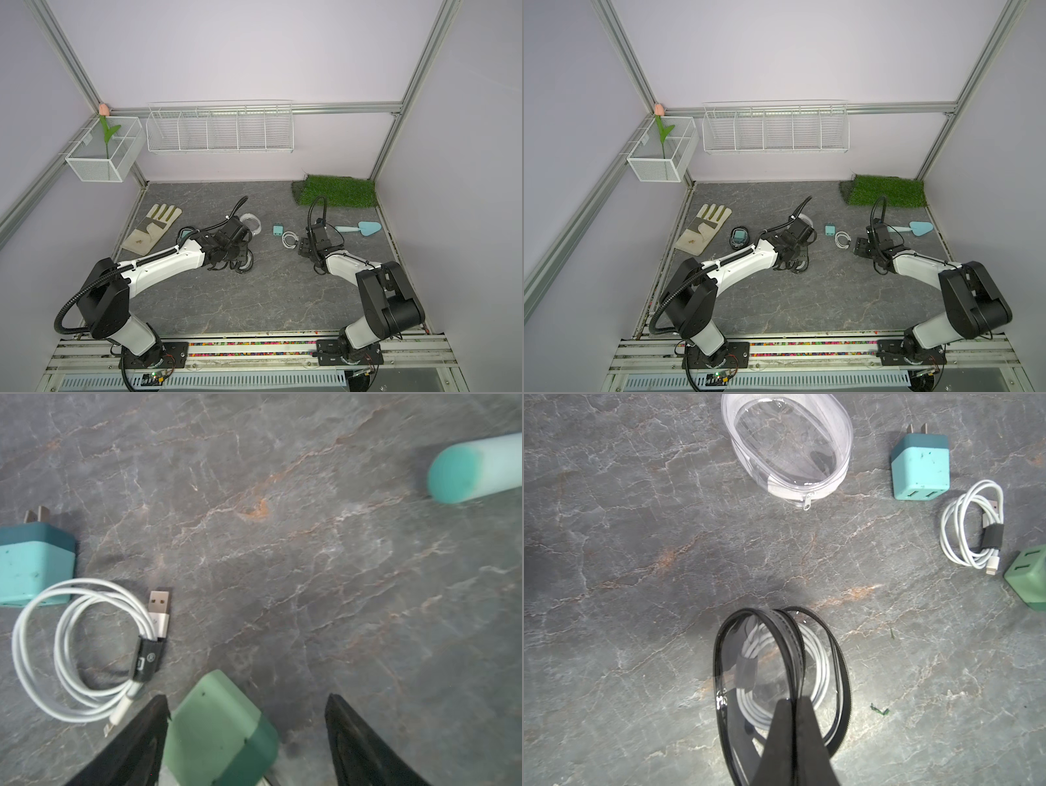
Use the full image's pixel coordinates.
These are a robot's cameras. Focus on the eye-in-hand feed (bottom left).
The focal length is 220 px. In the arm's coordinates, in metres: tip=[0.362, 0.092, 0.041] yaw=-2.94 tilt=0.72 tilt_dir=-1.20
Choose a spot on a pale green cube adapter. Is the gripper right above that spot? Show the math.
Pale green cube adapter: at (219, 726)
Going straight down, the gripper lands at: (248, 705)
Offset right in the image ≈ -0.014 m
Offset up in the image ≈ -0.007 m
Image right, in the arm's axes = (cos(yaw), sin(yaw)) = (cos(-2.94), sin(-2.94)) = (-0.980, -0.200)
Image up, in the arm's axes = (-sin(yaw), cos(yaw)) = (0.200, -0.980)
Move = offset right * image right + offset up * image up = -0.014 * (-0.980, -0.200) + (-0.007) * (0.200, -0.980) = (0.012, 0.010) m
Goal = tip + move = (0.362, 0.092) + (0.012, 0.010) = (0.374, 0.102) m
Length of the move = sqrt(0.012^2 + 0.010^2) = 0.016 m
Lined up (within 0.02 m)? 0.016 < 0.02, so yes
